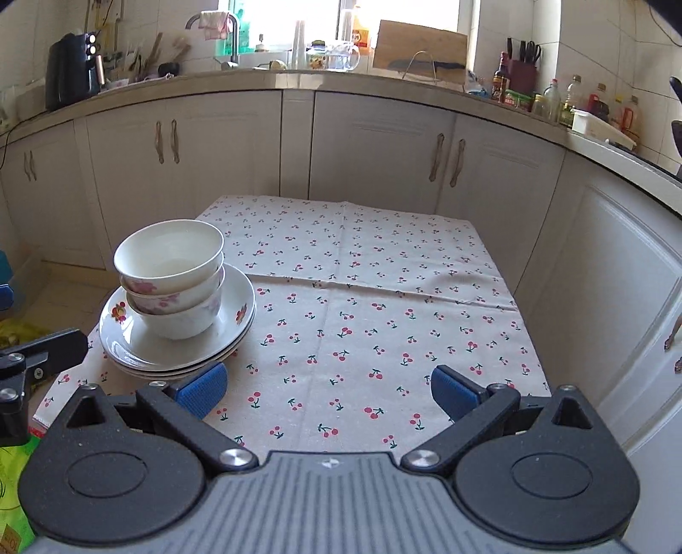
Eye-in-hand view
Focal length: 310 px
Prompt: How far does the camera sit from the spot at column 223, row 318, in m? Roughly is fine.
Response: The depth is 0.34 metres.

Prompt: Has the spot at column 382, row 156 got more than 0.38 metres of space between it and the camera?
Response: Yes.

Prompt: Would you say the spot at column 476, row 101 or the spot at column 418, row 374 is farther from the camera?
Response: The spot at column 476, row 101 lies farther out.

